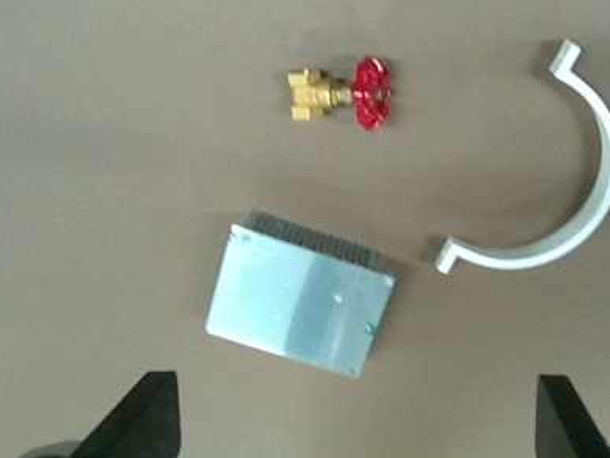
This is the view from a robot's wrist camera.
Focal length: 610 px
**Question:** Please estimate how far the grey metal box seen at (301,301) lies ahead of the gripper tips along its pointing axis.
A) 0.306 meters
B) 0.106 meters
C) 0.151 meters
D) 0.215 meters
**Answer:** A

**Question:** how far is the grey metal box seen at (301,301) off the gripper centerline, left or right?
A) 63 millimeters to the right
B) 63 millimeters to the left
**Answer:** B

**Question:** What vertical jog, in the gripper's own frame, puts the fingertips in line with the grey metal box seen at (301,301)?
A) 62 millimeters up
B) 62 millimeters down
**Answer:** B

